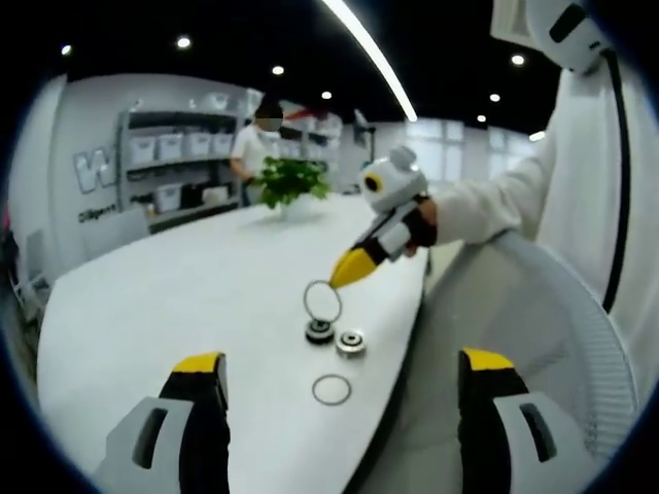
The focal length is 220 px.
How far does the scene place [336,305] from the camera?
1.255 ft

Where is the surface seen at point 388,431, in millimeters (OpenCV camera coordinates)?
(58, 204, 182)

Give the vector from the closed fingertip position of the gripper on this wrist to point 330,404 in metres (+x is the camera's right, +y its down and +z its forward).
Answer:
(-0.012, 0.108, 0.081)

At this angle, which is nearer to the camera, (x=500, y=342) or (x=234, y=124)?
(x=500, y=342)

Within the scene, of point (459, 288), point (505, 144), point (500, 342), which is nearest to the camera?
point (500, 342)

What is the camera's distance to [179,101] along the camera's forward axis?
1.762m

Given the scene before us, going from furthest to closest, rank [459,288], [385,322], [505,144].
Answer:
[505,144]
[385,322]
[459,288]

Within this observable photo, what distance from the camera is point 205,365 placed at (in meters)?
0.081

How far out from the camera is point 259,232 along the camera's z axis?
827mm

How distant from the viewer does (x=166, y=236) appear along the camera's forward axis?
794 millimetres

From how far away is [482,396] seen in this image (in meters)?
0.055

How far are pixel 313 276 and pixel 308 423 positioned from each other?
0.337 meters

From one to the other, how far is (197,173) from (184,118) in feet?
2.633

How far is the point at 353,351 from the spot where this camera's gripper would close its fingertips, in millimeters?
156

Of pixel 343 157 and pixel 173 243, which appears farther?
pixel 343 157

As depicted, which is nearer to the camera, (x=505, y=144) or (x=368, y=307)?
(x=368, y=307)

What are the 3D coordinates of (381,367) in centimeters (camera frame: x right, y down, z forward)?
(5.6, 14.7, 24.8)

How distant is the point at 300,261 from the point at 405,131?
5.385 m

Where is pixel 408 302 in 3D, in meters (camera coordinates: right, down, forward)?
(0.132, 0.092, 0.387)

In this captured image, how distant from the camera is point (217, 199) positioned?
227.3cm

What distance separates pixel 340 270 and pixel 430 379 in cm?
17.6

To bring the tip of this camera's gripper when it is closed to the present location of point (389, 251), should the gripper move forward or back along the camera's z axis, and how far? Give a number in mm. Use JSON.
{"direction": "forward", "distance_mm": 111}

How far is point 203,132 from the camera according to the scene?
211.3cm

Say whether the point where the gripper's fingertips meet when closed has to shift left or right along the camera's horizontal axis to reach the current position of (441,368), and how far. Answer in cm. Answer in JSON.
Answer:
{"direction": "right", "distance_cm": 12.1}

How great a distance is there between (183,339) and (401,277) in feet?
1.481

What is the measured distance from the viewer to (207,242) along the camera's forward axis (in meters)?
0.706

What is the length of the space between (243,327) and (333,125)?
5005 mm
